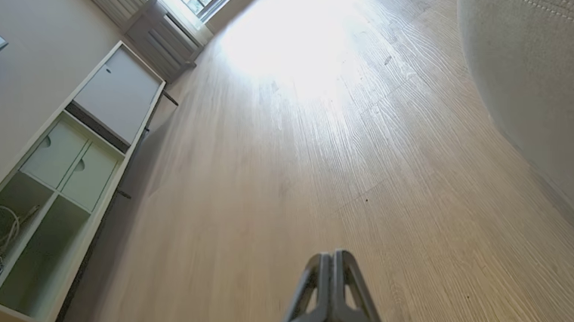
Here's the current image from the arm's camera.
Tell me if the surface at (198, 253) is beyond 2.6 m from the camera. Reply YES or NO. NO
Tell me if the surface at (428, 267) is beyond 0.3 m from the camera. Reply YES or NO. YES
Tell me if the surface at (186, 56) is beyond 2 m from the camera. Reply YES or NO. YES
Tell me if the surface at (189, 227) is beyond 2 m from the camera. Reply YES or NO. NO
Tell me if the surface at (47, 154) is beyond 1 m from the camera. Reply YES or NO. YES
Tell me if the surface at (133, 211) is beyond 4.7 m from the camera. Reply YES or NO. NO
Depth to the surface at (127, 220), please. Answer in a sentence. The camera is 1.89 m from the surface at (127, 220).
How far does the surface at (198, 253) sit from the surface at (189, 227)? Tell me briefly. roughly 0.20 m
